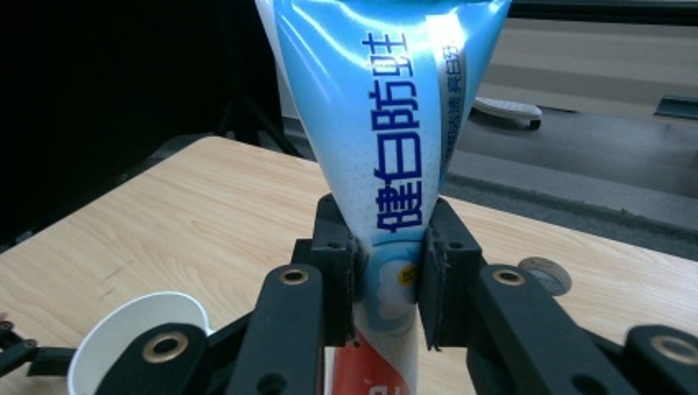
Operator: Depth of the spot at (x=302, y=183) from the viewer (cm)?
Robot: 50 cm, roughly.
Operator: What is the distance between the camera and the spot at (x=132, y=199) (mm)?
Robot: It's 487 mm away.
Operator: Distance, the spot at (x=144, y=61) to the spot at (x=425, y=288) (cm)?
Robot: It comes to 163 cm.
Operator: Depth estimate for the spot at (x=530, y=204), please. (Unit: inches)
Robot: I'd estimate 54 in.
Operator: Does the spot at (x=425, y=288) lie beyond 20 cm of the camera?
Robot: No.
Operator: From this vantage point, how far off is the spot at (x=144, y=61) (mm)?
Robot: Looks like 1386 mm.
